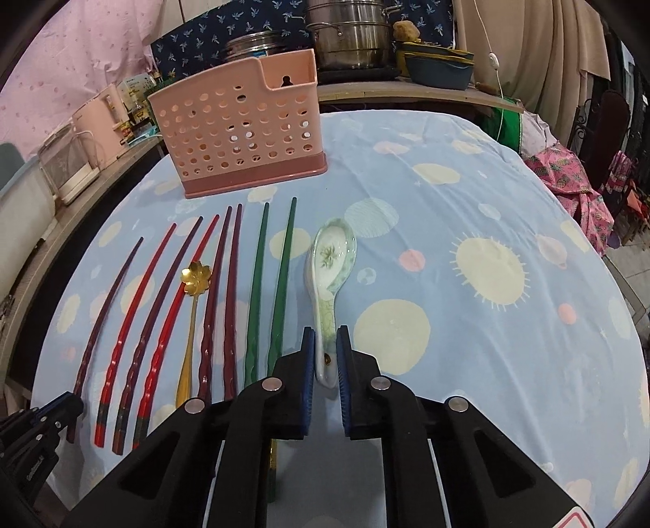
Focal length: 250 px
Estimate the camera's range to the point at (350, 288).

Roughly 16.4 centimetres.

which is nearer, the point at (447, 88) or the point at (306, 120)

The nearer one is the point at (306, 120).

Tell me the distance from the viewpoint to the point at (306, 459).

It's roughly 10.0 centimetres from the lens.

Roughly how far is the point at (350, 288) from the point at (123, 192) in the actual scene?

approx 67.6 centimetres

